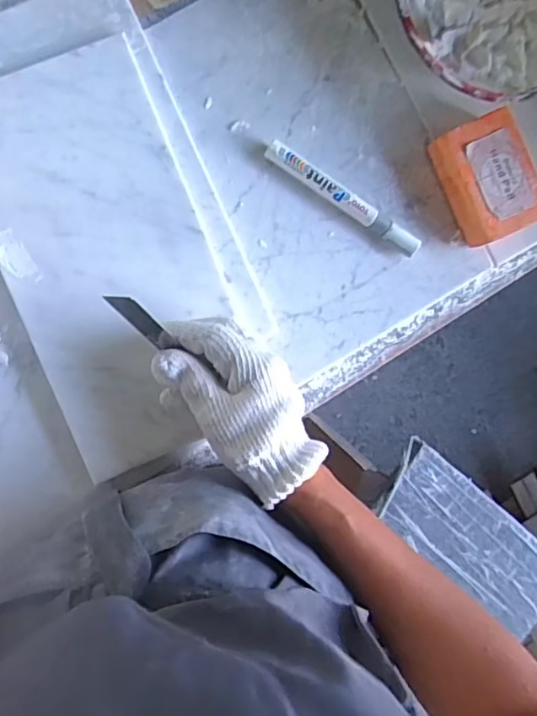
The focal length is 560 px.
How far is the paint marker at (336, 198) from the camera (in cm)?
44.7
